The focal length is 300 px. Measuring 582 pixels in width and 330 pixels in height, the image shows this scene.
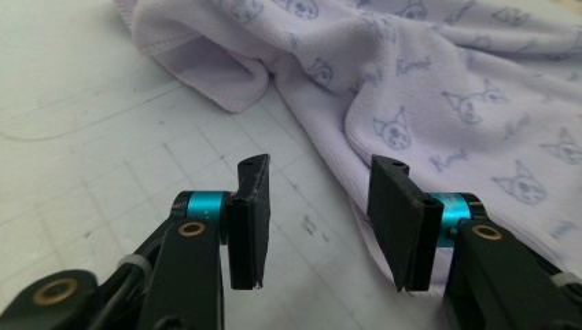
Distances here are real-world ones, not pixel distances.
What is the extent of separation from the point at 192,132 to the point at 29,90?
0.306 feet

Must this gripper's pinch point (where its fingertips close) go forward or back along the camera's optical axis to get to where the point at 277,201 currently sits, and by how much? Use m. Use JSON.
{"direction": "forward", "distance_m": 0.032}

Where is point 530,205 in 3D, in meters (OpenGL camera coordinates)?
(0.127, -0.022, -0.157)

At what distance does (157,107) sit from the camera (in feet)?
0.55

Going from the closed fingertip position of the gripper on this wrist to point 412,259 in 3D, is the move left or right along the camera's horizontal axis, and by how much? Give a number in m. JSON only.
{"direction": "right", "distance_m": 0.021}

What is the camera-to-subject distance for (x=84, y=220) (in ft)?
0.42

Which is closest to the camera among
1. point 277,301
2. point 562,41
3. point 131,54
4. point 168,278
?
point 168,278

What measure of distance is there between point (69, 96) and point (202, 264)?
15.8 cm

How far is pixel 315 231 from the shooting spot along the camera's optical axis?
0.458 ft

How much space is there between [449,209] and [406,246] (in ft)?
0.05

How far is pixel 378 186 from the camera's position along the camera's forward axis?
9.8 centimetres

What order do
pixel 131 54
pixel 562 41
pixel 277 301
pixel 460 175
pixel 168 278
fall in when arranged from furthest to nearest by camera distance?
pixel 562 41 → pixel 131 54 → pixel 460 175 → pixel 277 301 → pixel 168 278

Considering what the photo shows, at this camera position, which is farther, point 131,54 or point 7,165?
point 131,54

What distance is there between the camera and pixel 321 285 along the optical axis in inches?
5.00

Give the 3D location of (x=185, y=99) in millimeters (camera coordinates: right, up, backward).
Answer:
(-61, 38, -172)

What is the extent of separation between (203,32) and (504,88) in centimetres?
20.1

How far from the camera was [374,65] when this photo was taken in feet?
0.54

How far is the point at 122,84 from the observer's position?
0.566ft

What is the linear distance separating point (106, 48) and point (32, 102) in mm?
54

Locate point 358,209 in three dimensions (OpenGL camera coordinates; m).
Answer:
(0.033, -0.022, -0.146)

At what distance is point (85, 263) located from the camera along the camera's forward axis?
0.392ft

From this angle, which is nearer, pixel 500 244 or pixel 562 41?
pixel 500 244

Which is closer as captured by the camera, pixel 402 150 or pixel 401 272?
pixel 401 272

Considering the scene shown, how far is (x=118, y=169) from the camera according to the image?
5.64 inches

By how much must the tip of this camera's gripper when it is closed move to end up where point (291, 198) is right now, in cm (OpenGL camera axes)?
(-0.9, -0.9, -3.4)

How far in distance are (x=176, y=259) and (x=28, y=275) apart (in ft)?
0.32

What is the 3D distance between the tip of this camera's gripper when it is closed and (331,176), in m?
0.04
